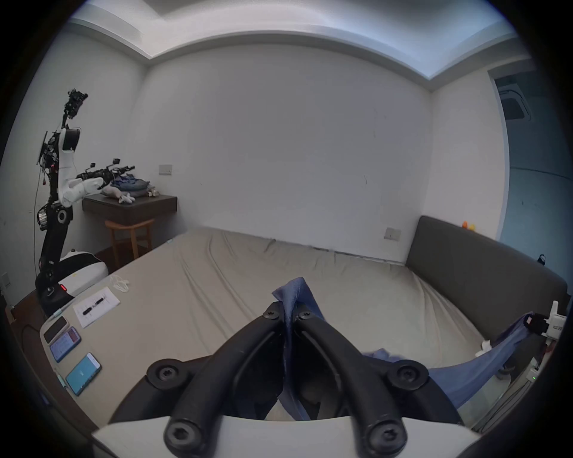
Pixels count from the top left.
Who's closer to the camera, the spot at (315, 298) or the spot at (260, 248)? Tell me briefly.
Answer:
The spot at (315, 298) is the nearer one.
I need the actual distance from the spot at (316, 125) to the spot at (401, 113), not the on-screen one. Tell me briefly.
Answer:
Looks like 85.5 cm.
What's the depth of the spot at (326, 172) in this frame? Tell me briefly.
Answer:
Around 126.3 cm.
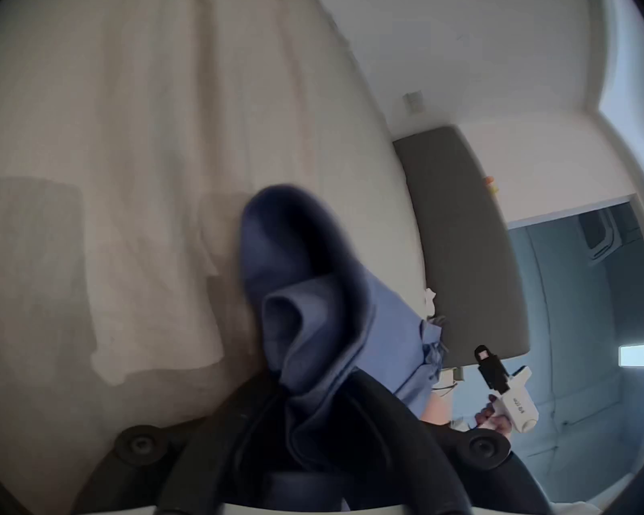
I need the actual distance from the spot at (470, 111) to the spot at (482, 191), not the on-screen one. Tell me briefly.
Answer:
Looks like 64.3 cm.
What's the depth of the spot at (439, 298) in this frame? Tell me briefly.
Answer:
Around 101.6 cm.
